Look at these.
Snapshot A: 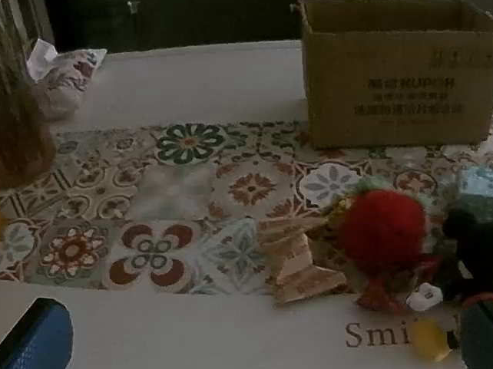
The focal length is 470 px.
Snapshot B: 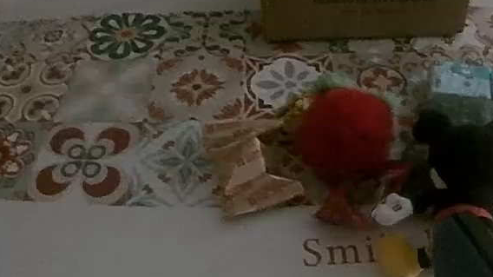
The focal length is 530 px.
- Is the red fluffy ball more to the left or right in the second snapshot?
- Right.
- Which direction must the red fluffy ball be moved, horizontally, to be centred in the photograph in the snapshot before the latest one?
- Left.
